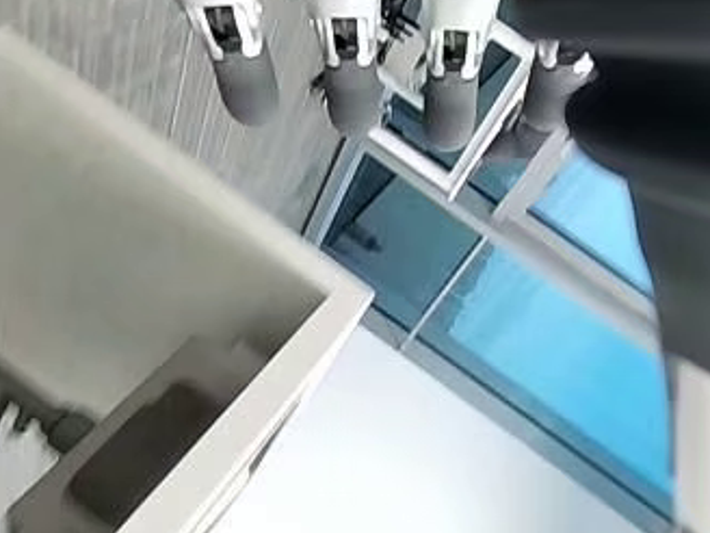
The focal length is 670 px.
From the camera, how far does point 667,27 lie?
0.069 m

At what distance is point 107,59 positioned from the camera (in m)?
1.498

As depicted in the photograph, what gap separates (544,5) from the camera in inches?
3.13

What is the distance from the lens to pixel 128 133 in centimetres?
114.5

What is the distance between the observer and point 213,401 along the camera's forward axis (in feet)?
3.286

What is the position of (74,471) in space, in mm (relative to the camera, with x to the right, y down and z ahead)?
(-342, 255, 906)

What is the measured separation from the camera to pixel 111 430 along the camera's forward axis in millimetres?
948

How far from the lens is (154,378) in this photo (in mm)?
1006

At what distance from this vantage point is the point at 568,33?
80 millimetres

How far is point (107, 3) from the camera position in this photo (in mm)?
1385
